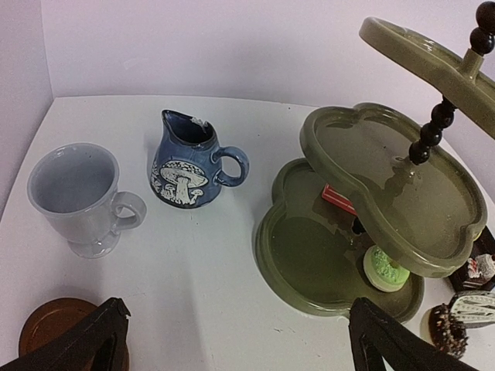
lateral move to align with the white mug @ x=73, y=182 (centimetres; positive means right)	-17
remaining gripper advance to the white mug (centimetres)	14
